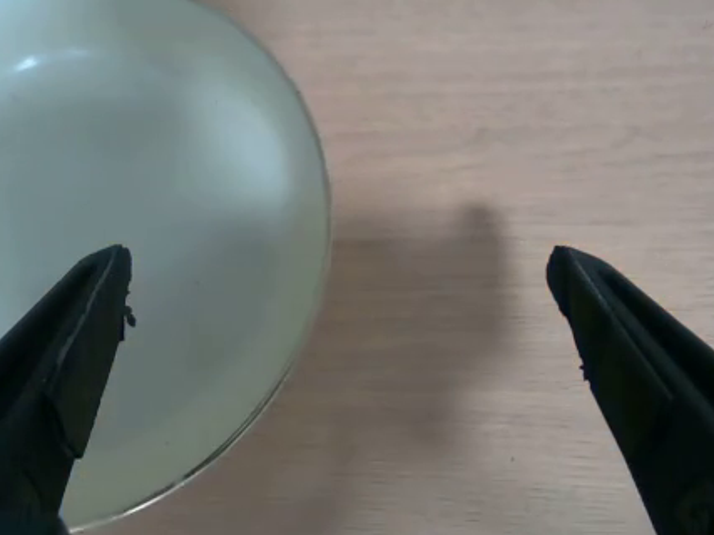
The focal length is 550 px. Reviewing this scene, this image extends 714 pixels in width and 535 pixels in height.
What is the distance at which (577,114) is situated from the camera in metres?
0.174

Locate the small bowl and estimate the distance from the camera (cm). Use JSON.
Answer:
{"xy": [19, 243], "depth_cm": 15.9}

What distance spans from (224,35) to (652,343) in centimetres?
13.3

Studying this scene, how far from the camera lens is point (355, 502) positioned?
0.136 metres

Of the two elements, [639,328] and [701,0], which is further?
[701,0]

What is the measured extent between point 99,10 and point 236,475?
0.458 ft

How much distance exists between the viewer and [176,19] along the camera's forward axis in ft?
0.512

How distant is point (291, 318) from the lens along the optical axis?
5.80 inches

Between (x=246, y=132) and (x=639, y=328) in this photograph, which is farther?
(x=246, y=132)

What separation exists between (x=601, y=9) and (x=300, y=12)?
99 mm

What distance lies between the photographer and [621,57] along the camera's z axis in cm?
18.2

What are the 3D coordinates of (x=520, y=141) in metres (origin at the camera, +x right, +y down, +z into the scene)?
(0.049, -0.038, 0.171)

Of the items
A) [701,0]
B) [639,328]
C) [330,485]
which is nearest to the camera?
[639,328]

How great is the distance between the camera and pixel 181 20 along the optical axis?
0.156 metres

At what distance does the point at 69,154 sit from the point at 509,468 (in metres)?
0.156

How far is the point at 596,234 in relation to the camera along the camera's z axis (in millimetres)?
161

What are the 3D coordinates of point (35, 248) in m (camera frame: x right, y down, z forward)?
(-0.099, -0.006, 0.159)

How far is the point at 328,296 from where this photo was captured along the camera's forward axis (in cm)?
15.3
